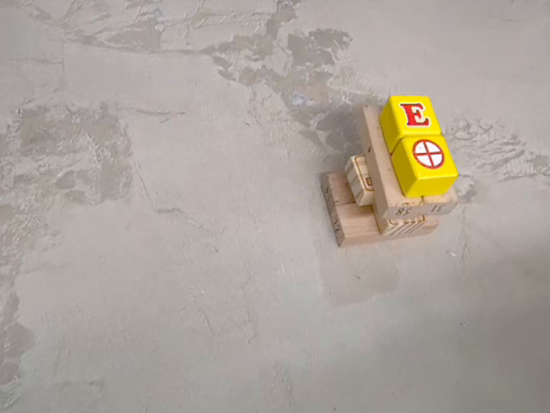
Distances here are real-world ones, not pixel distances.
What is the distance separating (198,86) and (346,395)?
246 millimetres

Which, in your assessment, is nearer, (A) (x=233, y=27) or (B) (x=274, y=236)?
(B) (x=274, y=236)

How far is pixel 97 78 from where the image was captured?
41.3 cm

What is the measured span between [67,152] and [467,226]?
11.69 inches

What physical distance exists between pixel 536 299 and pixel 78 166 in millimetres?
340

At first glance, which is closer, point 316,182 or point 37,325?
point 37,325

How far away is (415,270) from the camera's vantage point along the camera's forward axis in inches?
14.83

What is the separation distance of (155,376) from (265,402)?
68mm

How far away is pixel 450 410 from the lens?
0.327 meters

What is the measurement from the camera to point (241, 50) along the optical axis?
45.4 cm

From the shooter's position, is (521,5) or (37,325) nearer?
(37,325)

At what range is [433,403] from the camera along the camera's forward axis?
327 mm

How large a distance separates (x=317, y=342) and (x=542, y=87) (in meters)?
0.334

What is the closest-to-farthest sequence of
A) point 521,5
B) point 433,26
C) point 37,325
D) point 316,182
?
point 37,325, point 316,182, point 433,26, point 521,5

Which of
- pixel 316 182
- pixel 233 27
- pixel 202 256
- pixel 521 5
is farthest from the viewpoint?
pixel 521 5

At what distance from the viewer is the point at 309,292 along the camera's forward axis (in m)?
0.352

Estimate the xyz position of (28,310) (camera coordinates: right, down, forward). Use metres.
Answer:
(-0.148, 0.060, 0.312)

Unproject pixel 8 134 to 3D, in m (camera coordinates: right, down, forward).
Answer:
(-0.182, -0.043, 0.373)

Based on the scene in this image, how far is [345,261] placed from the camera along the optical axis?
37.0 cm

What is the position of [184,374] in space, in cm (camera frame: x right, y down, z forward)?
(-5.5, 9.6, 30.9)

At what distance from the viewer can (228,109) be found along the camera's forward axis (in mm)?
421

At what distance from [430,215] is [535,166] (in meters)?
0.159

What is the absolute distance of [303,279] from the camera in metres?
0.356
